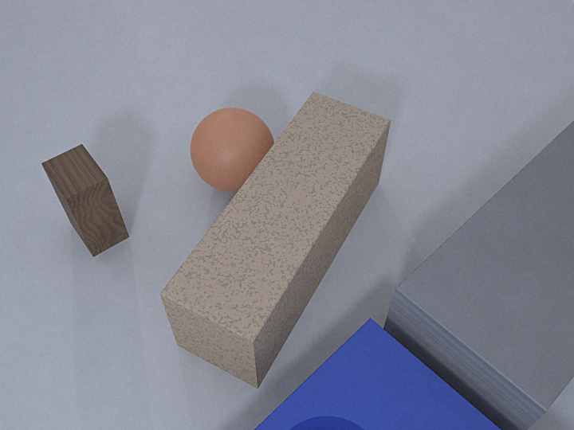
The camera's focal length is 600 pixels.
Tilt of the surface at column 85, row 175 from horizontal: 0°
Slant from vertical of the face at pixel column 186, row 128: 90°
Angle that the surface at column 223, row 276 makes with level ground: 0°
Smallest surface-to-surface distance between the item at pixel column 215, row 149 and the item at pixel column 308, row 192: 0.009 m
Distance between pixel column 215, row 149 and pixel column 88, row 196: 0.082 m
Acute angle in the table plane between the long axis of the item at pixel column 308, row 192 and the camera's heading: 28°
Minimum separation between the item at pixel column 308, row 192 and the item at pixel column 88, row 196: 0.072 m
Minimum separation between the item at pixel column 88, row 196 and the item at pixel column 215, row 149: 0.057 m
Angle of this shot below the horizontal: 53°
